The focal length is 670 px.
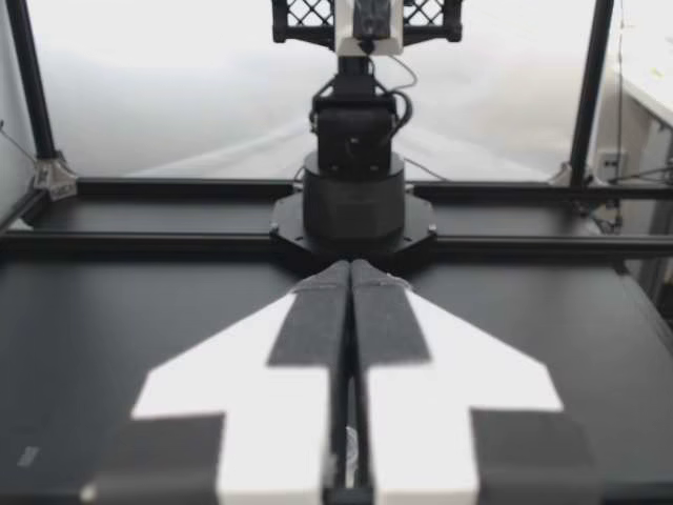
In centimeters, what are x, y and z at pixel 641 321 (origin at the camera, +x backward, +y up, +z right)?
(-67.3, -7.3, 28.6)

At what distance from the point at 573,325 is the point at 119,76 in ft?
2.31

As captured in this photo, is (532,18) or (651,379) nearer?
(651,379)

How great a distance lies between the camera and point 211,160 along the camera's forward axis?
3.391 feet

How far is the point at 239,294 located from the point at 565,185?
486 millimetres

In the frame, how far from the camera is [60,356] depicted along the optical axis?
2.033ft

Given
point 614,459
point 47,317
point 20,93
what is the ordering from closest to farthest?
point 614,459 → point 47,317 → point 20,93

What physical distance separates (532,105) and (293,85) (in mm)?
347

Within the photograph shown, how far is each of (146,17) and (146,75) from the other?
0.08 metres

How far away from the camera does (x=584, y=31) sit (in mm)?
910

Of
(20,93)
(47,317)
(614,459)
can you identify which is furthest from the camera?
(20,93)

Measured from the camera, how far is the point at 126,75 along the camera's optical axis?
956mm

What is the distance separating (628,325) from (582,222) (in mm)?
229

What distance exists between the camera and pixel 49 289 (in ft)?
2.36

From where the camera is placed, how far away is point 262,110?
1.00 metres

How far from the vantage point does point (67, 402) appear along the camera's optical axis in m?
0.56

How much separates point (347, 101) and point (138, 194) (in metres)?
0.40

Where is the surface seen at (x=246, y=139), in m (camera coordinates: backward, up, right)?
(-1.022, 0.167, -0.169)

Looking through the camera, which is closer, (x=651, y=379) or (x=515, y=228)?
(x=651, y=379)

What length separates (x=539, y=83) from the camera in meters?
0.95

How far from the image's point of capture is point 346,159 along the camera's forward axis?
2.386 feet

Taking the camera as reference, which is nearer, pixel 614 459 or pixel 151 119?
pixel 614 459

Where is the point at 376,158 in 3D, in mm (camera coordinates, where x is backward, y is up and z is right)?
(-726, 98, 21)
